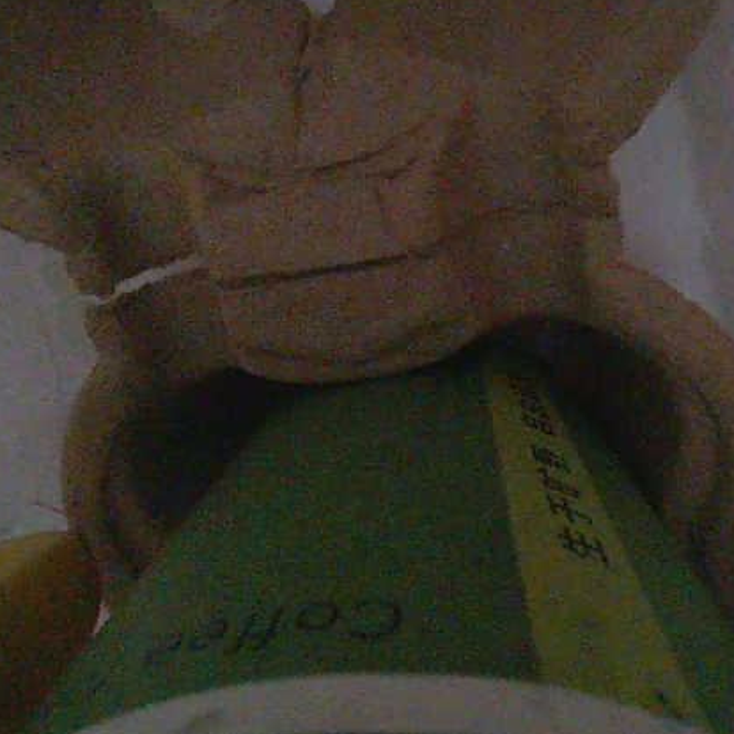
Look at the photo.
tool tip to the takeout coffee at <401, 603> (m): 0.039
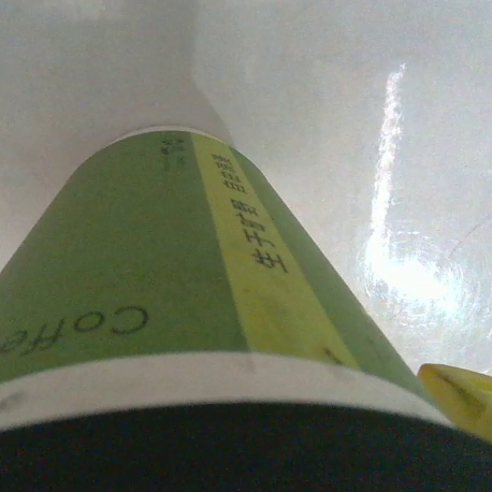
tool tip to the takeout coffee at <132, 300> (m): 0.050
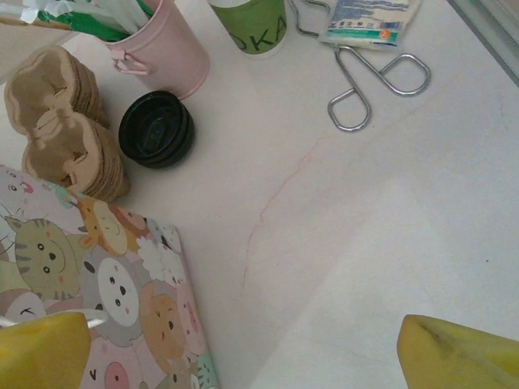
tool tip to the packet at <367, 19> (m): 0.393
